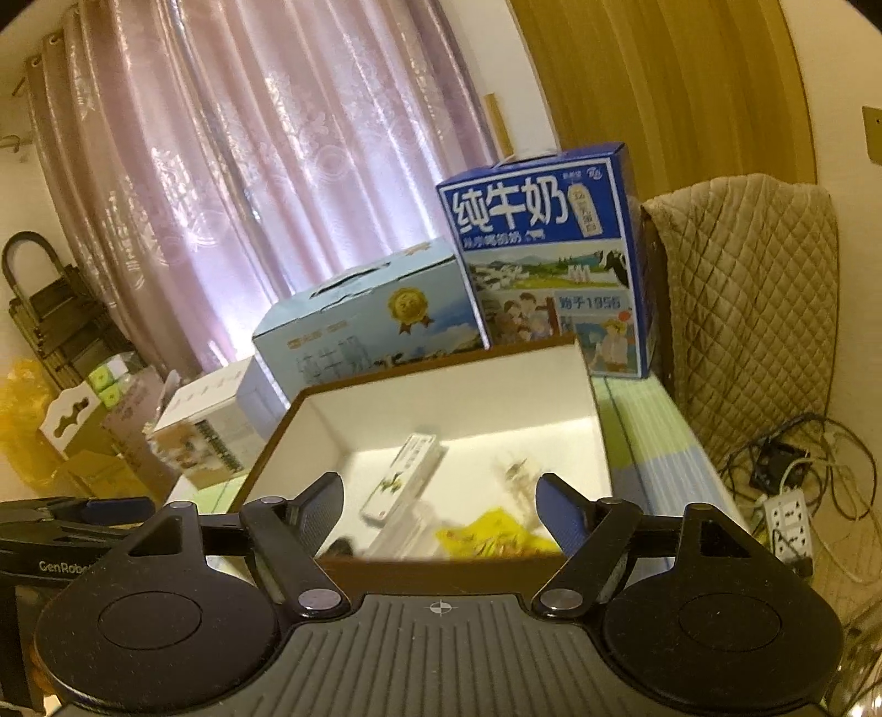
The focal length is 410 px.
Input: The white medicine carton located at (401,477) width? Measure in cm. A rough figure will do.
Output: 4 cm or so.
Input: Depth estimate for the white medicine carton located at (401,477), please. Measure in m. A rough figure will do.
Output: 0.45 m from the camera.
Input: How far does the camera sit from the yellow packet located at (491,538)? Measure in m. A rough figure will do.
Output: The depth is 0.37 m.
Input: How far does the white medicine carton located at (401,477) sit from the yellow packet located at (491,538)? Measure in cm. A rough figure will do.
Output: Looks like 13 cm.
